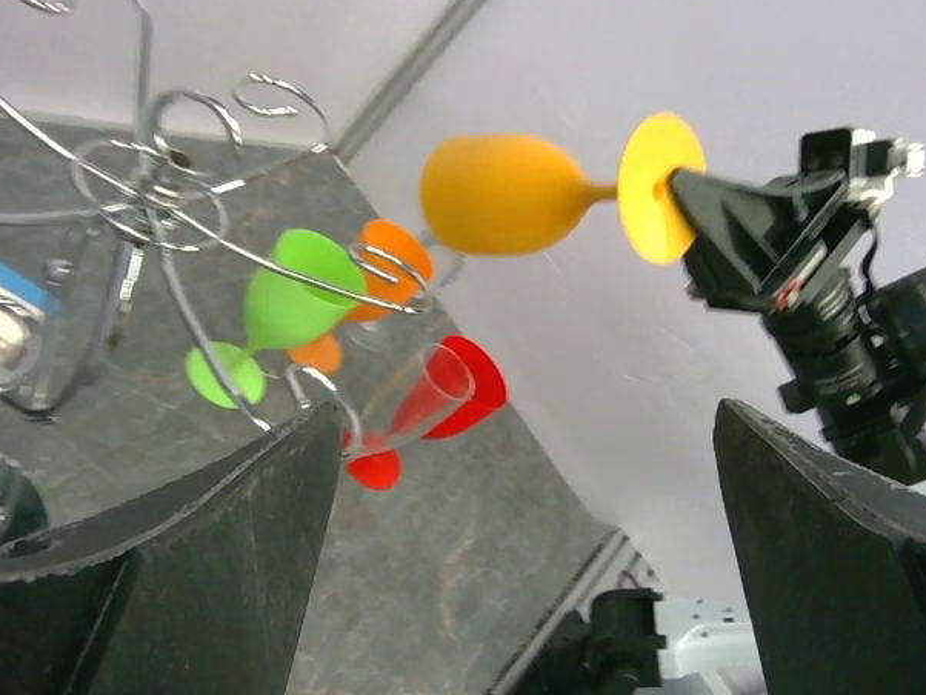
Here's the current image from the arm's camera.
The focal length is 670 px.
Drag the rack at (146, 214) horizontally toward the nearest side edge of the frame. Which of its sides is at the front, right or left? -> left
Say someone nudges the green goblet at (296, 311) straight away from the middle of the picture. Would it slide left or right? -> left
